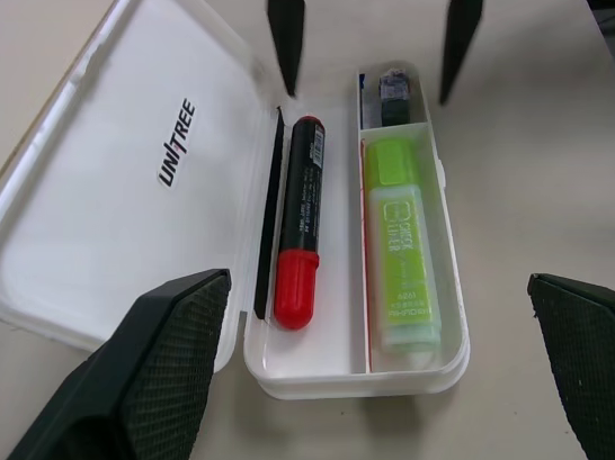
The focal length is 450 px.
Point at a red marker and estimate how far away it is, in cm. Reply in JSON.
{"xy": [297, 264], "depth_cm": 18.2}
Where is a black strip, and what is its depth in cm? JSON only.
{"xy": [273, 195], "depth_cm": 21.3}
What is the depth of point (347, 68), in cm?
28.6
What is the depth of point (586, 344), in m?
0.08
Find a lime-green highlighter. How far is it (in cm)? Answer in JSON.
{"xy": [402, 288], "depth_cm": 17.3}
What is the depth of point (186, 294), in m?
0.08
